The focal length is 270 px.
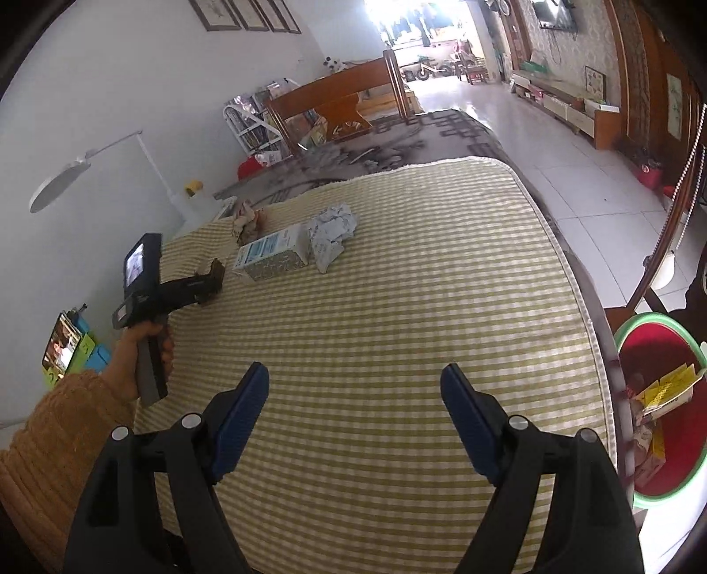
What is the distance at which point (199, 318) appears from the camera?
0.394m

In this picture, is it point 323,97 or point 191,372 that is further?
point 323,97

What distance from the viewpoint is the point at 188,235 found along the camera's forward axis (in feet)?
1.728

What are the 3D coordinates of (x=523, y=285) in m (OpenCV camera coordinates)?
(0.160, -0.011, 0.220)

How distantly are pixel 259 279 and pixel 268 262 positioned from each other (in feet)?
0.134

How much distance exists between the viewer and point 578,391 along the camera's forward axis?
0.145 metres

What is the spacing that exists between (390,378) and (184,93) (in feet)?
4.158

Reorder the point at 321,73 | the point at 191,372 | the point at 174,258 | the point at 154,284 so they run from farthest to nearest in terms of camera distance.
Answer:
the point at 321,73 > the point at 174,258 > the point at 191,372 > the point at 154,284

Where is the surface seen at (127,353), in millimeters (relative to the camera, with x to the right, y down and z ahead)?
(-272, 68, 238)

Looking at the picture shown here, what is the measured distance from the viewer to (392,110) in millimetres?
1709

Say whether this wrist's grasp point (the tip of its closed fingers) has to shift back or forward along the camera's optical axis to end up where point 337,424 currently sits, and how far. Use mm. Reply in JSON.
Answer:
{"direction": "forward", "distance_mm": 83}

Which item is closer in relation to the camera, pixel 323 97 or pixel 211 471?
pixel 211 471

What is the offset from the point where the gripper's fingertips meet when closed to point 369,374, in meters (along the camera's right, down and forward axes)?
(0.013, 0.031, 0.102)

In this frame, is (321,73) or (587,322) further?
(321,73)

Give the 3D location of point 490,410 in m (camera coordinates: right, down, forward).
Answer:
(0.047, 0.038, 0.078)

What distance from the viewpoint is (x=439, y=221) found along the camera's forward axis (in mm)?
314

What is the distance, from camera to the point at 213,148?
90.8 centimetres

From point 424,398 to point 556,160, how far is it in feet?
7.245

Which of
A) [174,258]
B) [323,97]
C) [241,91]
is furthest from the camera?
[241,91]

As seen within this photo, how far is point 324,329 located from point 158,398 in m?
0.216

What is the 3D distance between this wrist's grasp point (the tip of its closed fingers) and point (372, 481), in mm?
112

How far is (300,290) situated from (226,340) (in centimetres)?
12.3

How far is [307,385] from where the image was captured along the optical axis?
0.248 m

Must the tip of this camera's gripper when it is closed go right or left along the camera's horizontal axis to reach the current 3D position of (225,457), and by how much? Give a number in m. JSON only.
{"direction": "left", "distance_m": 0.041}

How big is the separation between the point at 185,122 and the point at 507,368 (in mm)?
1214

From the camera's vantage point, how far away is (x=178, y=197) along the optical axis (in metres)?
0.602

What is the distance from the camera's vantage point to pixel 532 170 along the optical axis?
144.8cm
